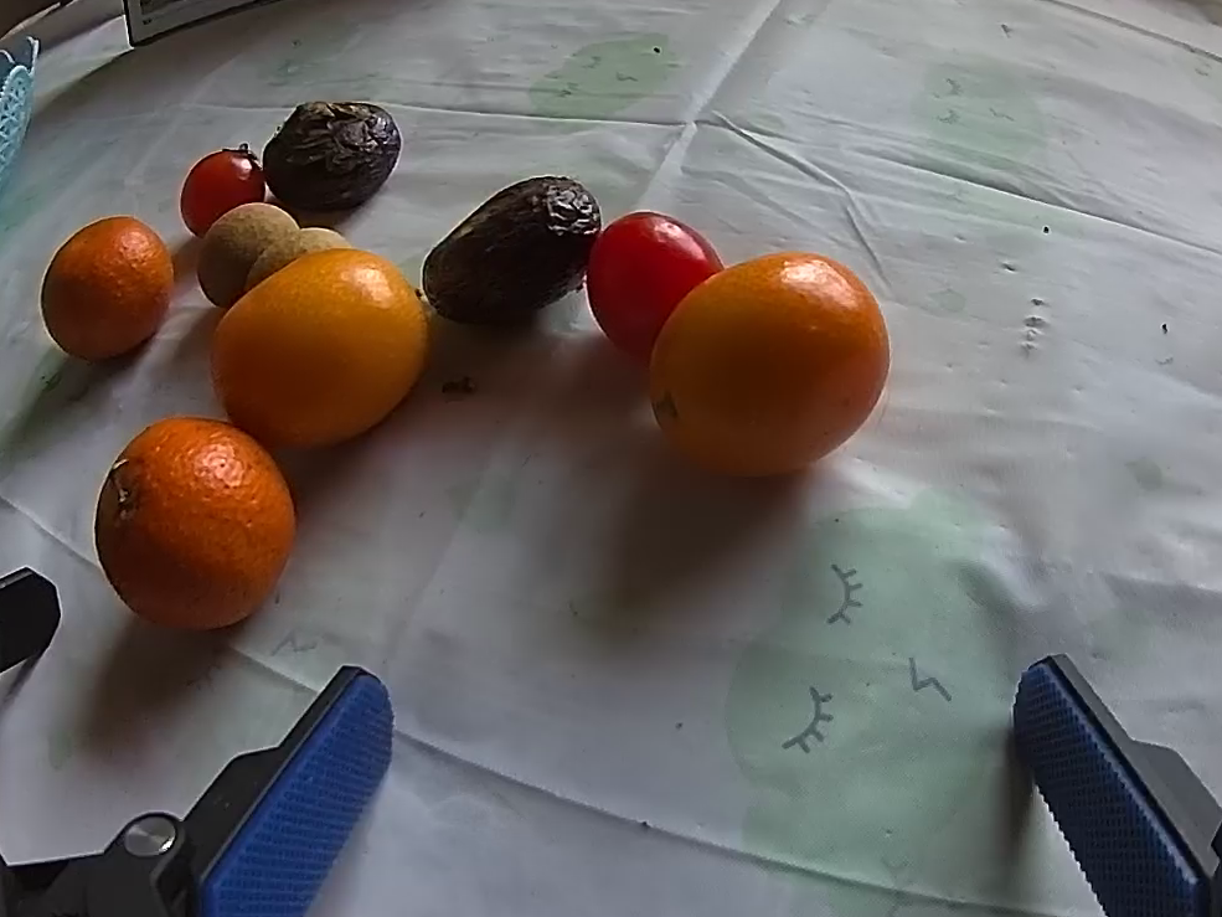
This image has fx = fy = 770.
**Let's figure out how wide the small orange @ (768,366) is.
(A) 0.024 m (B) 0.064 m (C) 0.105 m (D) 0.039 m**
(D)

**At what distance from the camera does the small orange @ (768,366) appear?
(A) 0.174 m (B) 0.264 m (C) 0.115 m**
(C)

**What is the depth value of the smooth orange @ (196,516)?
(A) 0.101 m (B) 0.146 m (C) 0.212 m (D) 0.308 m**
(A)

